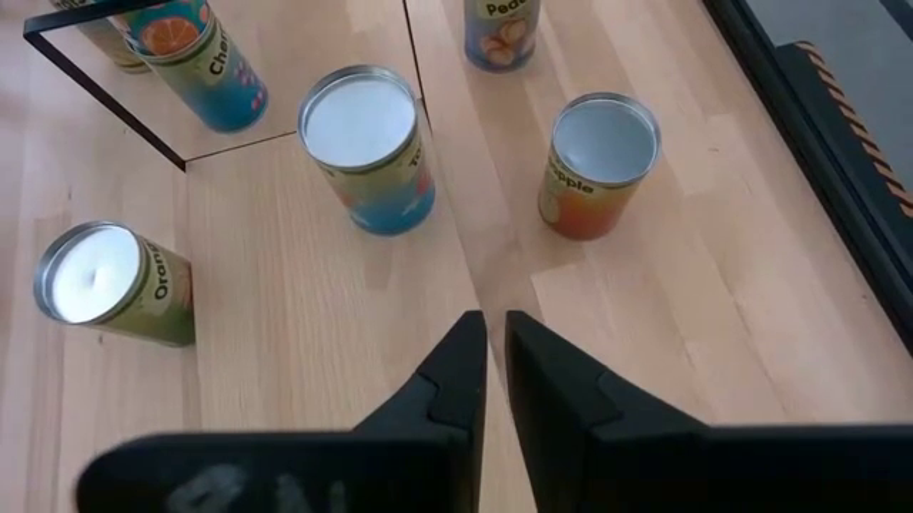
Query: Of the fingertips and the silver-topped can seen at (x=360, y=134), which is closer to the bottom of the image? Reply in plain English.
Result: The fingertips are closer to the bottom edge than the silver-topped can seen at (x=360, y=134).
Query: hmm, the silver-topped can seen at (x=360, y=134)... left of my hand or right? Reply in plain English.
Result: The answer is left.
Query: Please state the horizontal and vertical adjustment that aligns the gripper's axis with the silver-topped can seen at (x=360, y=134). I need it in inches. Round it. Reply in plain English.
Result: It's 2 inches to the left and 1 inch up in the gripper's frame.
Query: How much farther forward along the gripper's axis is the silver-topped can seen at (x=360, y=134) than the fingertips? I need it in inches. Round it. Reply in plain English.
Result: 6 inches in the pointing direction.
